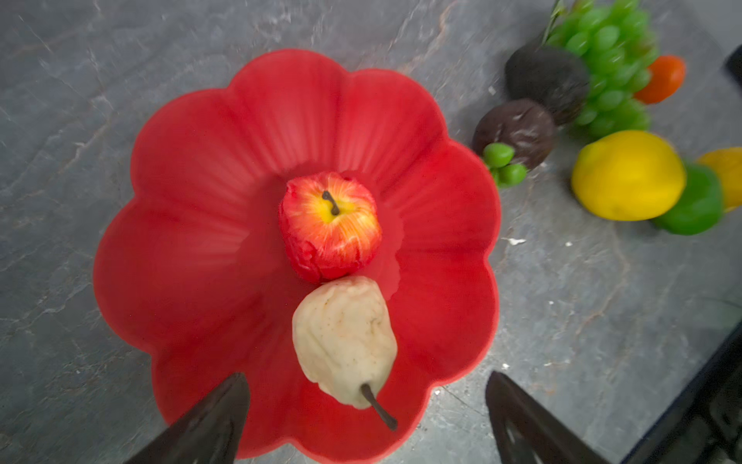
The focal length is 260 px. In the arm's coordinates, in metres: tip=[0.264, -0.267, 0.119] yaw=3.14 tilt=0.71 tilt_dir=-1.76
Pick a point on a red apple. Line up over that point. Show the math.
Red apple: at (331, 229)
Spot straight below the gripper: (355, 363)
Error right in the picture ≈ -0.013 m
Error up in the picture ≈ 0.066 m
Picture right, in the arm's axes = (cos(yaw), sin(yaw)) = (cos(3.14), sin(3.14)) = (-1.000, 0.002)
Picture up, in the arm's axes = (-sin(yaw), cos(yaw)) = (-0.002, -1.000)
Move = error right × picture right + error up × picture up = -0.013 × (-1.000, 0.002) + 0.066 × (-0.002, -1.000) = (0.013, -0.066) m
Target = tip + move = (0.264, -0.267) + (0.013, -0.066) = (0.277, -0.333) m
Distance to move = √(0.013² + (-0.066)²) = 0.067 m
Lined up before the move (within 0.02 m)? 0.067 ≥ 0.02, so no
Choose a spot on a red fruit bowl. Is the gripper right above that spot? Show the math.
Red fruit bowl: at (199, 289)
Spot straight below the gripper: (355, 363)
Error right in the picture ≈ -0.100 m
Error up in the picture ≈ 0.037 m
Picture right, in the arm's axes = (cos(yaw), sin(yaw)) = (cos(3.14), sin(3.14)) = (-1.000, 0.002)
Picture up, in the arm's axes = (-sin(yaw), cos(yaw)) = (-0.002, -1.000)
Move = error right × picture right + error up × picture up = -0.100 × (-1.000, 0.002) + 0.037 × (-0.002, -1.000) = (0.100, -0.037) m
Target = tip + move = (0.264, -0.267) + (0.100, -0.037) = (0.364, -0.304) m
Distance to move = √(0.100² + (-0.037)²) = 0.107 m
Lined up (within 0.02 m)? 0.107 ≥ 0.02, so no
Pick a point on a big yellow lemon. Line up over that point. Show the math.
Big yellow lemon: at (630, 171)
Spot straight below the gripper: (355, 363)
Error right in the picture ≈ 0.232 m
Error up in the picture ≈ 0.123 m
Picture right, in the arm's axes = (cos(yaw), sin(yaw)) = (cos(3.14), sin(3.14)) = (-1.000, 0.002)
Picture up, in the arm's axes = (-sin(yaw), cos(yaw)) = (-0.002, -1.000)
Move = error right × picture right + error up × picture up = 0.232 × (-1.000, 0.002) + 0.123 × (-0.002, -1.000) = (-0.232, -0.123) m
Target = tip + move = (0.264, -0.267) + (-0.232, -0.123) = (0.032, -0.390) m
Distance to move = √((-0.232)² + (-0.123)²) = 0.263 m
Lined up before the move (within 0.02 m)? 0.263 ≥ 0.02, so no
